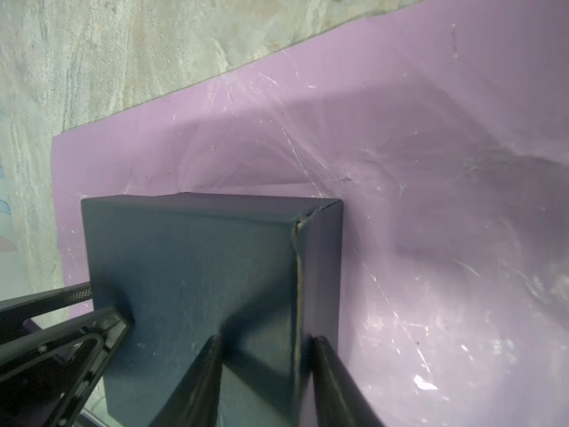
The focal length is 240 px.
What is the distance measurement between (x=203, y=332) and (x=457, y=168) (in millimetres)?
131

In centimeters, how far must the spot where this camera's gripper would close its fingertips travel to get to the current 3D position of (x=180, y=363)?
4.2

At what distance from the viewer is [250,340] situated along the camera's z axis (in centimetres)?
8.3

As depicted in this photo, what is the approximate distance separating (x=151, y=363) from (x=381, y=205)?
0.140 meters

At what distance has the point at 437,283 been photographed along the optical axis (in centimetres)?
12.6

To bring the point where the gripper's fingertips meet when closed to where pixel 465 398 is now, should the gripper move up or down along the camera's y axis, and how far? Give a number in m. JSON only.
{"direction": "down", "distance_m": 0.037}

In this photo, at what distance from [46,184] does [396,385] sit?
17.89 inches

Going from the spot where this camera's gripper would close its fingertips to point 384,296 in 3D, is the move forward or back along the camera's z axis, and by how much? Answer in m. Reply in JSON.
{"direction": "forward", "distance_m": 0.044}

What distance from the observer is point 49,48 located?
262 millimetres

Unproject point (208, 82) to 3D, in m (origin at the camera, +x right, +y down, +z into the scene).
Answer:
(-0.056, -0.089, 0.170)

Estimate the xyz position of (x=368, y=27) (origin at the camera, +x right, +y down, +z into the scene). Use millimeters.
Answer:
(41, -87, 124)

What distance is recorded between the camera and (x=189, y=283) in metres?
0.094

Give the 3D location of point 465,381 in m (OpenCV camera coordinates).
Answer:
(0.090, 0.079, 0.126)

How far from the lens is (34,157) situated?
319mm

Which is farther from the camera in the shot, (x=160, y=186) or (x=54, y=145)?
(x=54, y=145)

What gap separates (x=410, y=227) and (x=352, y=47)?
9.2 cm

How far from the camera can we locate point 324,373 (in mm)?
78

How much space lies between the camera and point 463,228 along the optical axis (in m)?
0.119

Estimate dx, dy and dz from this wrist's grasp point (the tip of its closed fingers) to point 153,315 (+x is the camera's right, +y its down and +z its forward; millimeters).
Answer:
(-54, -5, 15)

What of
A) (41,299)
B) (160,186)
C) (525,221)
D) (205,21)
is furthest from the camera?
(160,186)

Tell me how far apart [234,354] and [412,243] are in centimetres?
10.0

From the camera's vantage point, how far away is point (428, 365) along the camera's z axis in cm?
13.3

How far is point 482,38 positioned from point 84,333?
21.6 centimetres

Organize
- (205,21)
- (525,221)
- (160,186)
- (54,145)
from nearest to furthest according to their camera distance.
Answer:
(525,221)
(205,21)
(160,186)
(54,145)

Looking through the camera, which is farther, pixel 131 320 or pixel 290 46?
pixel 290 46

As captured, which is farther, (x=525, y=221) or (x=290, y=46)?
(x=290, y=46)

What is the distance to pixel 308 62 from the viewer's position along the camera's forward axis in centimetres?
13.8
